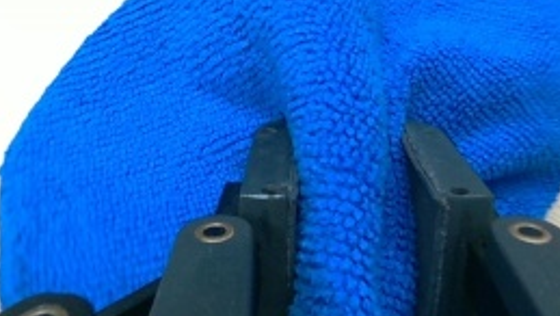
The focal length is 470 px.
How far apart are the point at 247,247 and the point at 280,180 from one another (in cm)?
1.7

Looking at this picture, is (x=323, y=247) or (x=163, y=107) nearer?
(x=323, y=247)

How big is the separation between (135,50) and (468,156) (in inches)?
3.36

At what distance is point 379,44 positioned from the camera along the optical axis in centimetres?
10.1

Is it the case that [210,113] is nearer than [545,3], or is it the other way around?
[210,113]

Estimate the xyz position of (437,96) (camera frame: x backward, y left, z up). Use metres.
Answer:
(-0.107, -0.037, 0.014)

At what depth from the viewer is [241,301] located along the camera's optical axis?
57 millimetres

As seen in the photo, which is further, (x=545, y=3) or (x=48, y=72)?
(x=48, y=72)

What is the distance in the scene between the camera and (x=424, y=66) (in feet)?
0.340

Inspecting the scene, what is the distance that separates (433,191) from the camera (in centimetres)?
7.8

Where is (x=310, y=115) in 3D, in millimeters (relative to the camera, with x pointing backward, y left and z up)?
(-86, -6, 8)

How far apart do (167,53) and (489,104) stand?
7.9cm

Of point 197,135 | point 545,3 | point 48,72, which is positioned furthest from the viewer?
point 48,72

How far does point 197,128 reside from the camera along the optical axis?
0.109 m

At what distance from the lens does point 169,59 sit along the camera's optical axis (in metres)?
0.113

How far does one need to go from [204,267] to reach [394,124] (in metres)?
0.052

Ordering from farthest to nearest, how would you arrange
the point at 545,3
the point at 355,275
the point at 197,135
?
the point at 545,3 > the point at 197,135 > the point at 355,275

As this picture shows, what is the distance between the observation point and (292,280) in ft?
0.264

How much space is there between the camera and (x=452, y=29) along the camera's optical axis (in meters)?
0.115

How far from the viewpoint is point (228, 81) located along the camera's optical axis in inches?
4.25

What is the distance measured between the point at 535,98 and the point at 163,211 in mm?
94

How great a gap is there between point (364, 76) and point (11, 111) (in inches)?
5.57

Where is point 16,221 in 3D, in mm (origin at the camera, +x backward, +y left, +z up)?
(-106, 57, -14)
